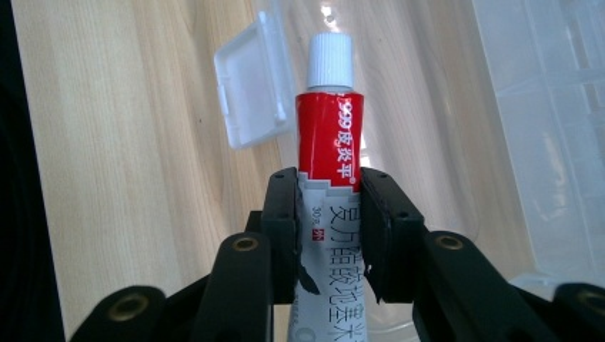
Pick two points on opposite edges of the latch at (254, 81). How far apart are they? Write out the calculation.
Actual size ≈ 6.9 cm
Endpoints: (245, 30), (266, 140)
Size in the image = √((266 - 245)² + (140 - 30)²) = 112 px
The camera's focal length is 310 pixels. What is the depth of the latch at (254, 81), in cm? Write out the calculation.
Distance from the camera = focal length · actual size / size in the image = 310 · 6.9 / 112 = 19.1 cm
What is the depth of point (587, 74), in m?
0.333
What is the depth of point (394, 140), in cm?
28.4
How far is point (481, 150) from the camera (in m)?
0.300
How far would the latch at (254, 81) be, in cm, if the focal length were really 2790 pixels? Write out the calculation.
Distance from the camera = focal length · actual size / size in the image = 2790 · 6.9 / 112 = 171.9 cm
